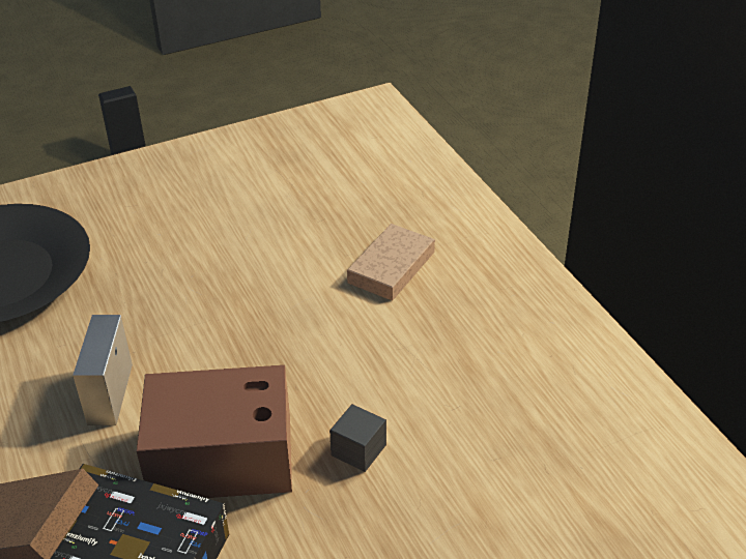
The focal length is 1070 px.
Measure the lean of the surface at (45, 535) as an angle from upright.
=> 33 deg
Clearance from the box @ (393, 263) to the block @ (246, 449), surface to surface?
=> 14 cm
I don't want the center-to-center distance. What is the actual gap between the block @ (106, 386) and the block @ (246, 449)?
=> 3 cm
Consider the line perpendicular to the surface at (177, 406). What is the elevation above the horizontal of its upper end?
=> 90 deg
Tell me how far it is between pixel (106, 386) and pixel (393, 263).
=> 26 cm
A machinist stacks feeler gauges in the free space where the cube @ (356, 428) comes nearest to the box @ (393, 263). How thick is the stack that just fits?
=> 14 cm
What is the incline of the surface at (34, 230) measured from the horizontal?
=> 25 deg
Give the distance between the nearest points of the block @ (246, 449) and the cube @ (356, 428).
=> 3 cm
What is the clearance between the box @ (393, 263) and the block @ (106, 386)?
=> 19 cm
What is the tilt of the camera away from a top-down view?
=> 49 deg
